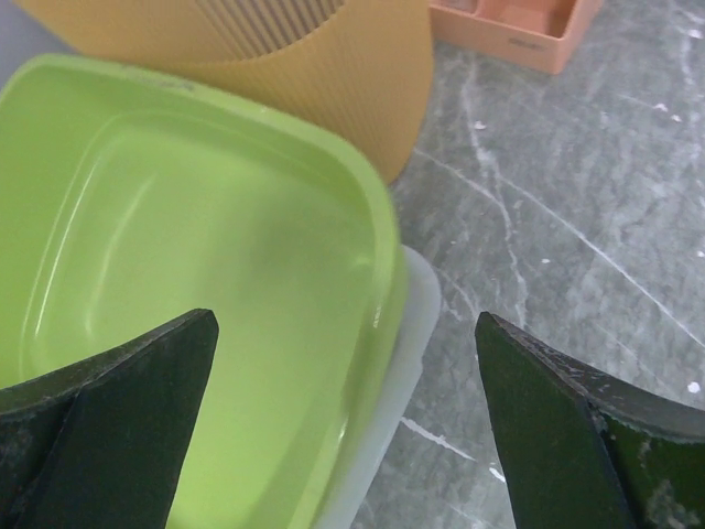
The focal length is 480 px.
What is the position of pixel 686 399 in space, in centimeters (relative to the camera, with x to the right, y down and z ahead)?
(22.8, 9.2, 31.6)

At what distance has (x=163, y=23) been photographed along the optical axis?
23.8 cm

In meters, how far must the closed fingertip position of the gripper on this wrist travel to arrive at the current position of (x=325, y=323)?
0.138

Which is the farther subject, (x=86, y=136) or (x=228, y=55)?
(x=86, y=136)

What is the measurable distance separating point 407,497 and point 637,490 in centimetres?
31.8

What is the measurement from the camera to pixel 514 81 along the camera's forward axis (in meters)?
0.435

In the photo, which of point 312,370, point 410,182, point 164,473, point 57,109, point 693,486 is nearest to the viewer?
point 693,486

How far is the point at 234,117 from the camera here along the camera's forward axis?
0.243 meters

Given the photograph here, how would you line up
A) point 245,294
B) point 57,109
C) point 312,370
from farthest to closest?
point 57,109 → point 245,294 → point 312,370

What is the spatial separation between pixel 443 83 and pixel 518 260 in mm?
194

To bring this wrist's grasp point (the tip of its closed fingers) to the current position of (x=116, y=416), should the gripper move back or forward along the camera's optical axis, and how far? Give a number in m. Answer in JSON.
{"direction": "back", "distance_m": 0.055}

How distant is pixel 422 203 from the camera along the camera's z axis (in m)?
0.423

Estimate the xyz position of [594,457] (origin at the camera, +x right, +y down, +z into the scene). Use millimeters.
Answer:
(39, 31, 75)

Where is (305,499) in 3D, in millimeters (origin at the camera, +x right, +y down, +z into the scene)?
(-19, 94, 190)

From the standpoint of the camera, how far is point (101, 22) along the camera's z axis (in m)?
0.253

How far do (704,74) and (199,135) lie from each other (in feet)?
1.340

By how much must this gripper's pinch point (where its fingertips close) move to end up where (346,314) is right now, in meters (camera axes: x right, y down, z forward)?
(-0.001, 0.011, 0.127)

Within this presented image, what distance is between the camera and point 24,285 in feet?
1.296

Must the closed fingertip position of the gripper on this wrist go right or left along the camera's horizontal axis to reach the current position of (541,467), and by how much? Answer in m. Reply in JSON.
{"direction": "right", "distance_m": 0.042}

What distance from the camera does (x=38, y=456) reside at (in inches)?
2.84

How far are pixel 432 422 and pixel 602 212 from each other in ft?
0.700

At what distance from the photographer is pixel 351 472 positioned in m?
0.252

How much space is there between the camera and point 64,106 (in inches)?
14.13

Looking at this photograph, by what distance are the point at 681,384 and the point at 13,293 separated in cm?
51.2

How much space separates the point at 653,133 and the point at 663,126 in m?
0.010

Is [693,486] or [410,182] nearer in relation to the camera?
[693,486]

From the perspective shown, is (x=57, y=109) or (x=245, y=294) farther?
(x=57, y=109)
